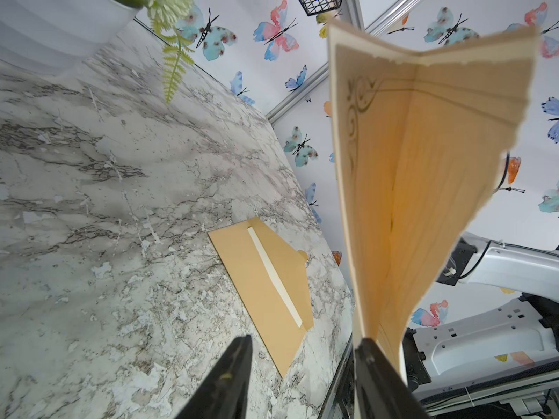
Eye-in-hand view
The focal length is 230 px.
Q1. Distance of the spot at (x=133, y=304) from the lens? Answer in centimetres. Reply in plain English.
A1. Estimated at 22.8 centimetres.

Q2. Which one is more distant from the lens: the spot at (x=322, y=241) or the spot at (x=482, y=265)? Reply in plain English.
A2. The spot at (x=322, y=241) is deeper.

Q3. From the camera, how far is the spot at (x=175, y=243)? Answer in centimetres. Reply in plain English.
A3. It's about 29.7 centimetres away.

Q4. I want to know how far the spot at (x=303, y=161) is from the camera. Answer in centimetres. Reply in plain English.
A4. The spot at (x=303, y=161) sits about 86.7 centimetres away.

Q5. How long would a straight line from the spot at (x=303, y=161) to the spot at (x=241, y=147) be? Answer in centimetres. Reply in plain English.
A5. 33.9 centimetres or so.

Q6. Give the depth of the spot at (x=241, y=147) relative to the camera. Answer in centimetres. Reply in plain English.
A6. Roughly 58.0 centimetres from the viewpoint.

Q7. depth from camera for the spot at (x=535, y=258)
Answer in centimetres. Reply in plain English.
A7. About 27.5 centimetres from the camera.

